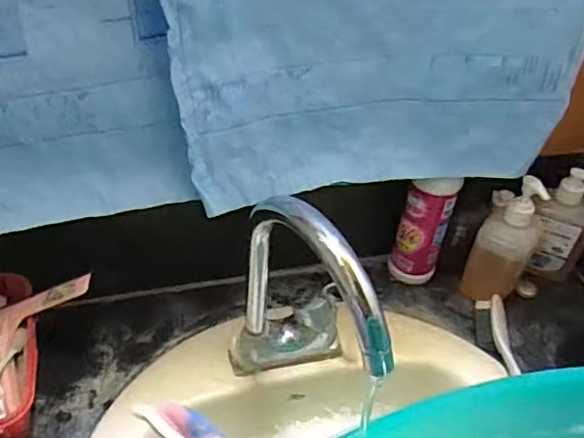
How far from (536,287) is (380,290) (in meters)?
0.21

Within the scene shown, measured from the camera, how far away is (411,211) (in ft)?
2.41

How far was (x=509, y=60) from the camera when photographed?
62.7cm

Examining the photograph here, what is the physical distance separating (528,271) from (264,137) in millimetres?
446

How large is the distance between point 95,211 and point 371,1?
0.35m

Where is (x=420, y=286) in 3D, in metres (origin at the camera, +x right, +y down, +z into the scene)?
(0.178, 0.095, 0.818)

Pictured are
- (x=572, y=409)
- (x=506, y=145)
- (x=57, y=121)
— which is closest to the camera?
(x=572, y=409)

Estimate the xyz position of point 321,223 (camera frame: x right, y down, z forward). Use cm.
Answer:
(2.1, 0.4, 43.4)

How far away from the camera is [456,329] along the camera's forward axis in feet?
2.50

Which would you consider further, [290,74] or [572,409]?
[290,74]

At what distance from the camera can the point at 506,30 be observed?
0.61 meters

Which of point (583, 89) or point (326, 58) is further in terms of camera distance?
point (583, 89)

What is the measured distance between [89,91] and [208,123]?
0.389 ft

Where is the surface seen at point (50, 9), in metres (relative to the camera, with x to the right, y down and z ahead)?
(-0.216, -0.187, 0.504)

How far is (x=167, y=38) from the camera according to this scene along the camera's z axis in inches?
20.67

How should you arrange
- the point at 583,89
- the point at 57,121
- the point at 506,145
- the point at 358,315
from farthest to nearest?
1. the point at 583,89
2. the point at 506,145
3. the point at 57,121
4. the point at 358,315

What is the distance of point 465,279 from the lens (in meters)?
0.80

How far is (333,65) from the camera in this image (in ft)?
2.03

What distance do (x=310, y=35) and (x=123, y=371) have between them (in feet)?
1.43

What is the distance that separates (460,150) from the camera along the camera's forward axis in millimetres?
675

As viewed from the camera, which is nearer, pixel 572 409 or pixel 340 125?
pixel 572 409

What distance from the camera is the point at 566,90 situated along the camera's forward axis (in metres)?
0.64

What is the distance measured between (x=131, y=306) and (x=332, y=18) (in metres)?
0.43
